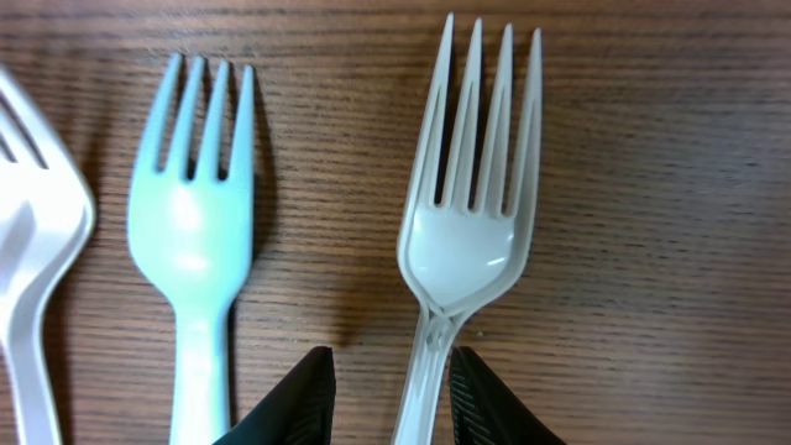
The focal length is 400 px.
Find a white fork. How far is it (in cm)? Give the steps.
Position in the image: (462, 242)
Edge pixels: (402, 225), (527, 248)
Size in pixels = sqrt((527 - 402)**2 + (248 - 225)**2) = 127 px
Real size ~ 2.8 cm
Distance = focal length * real size / size in pixels = 400 * 2.8 / 127 = 8.8 cm
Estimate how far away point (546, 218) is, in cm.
9.7
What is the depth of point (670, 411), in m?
0.117
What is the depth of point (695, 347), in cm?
11.0
